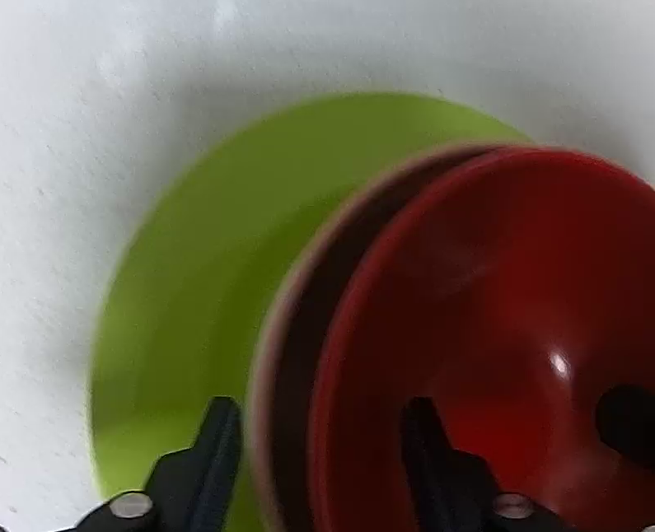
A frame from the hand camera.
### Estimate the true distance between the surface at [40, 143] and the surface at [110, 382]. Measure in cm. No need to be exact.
About 10 cm, straight-line.

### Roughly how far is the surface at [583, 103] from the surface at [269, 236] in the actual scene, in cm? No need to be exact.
They're about 19 cm apart.

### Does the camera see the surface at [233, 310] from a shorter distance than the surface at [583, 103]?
yes

